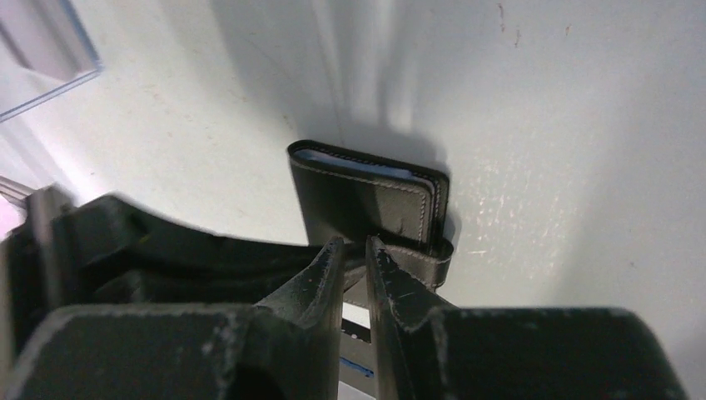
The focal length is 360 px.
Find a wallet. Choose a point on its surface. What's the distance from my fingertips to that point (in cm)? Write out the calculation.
Where the fingertips would meet: at (354, 243), depth ≈ 14.9 cm
Wallet: at (369, 195), depth ≈ 16.7 cm
Forward = object depth - fingertip depth = 16.7 - 14.9 = 1.8 cm
Right of the fingertips ≈ 0.7 cm
Down from the fingertips ≈ -2.0 cm
Straight-line distance = sqrt(forward^2 + right^2 + down^2) = sqrt(1.8^2 + 0.7^2 + (-2.0)^2) = 2.8 cm
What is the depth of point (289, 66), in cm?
15.5
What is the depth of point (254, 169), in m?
0.22
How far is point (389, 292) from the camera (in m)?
0.09
